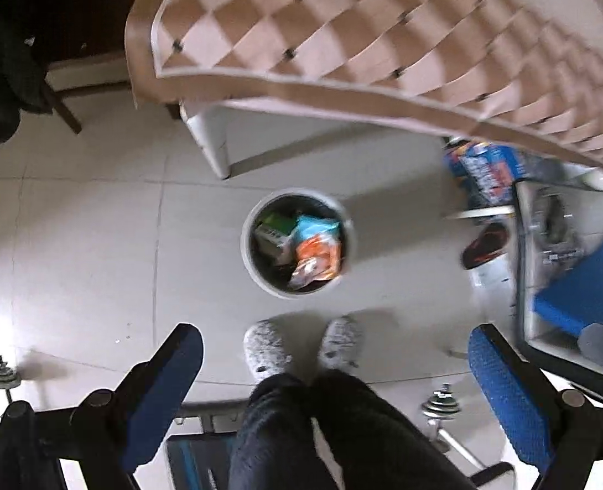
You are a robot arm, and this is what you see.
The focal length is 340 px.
Between the tablecloth at column 386, row 3 and the bin at column 299, row 241, the one lying at greater depth is the bin.
The photo places point column 43, row 264 at a depth of 911 millimeters.
A straight line from the tablecloth at column 386, row 3 to the floor at column 98, row 208 would be 1001 millimeters long.
In this image, the depth of the floor at column 98, row 208 is roughly 953 millimeters.
Along the camera's viewing axis, point column 563, row 234 is 653 millimeters out.
Point column 74, row 64 lies at roughly 570 millimeters from the camera.
The distance from the camera to point column 257, row 372 is 901 millimeters.
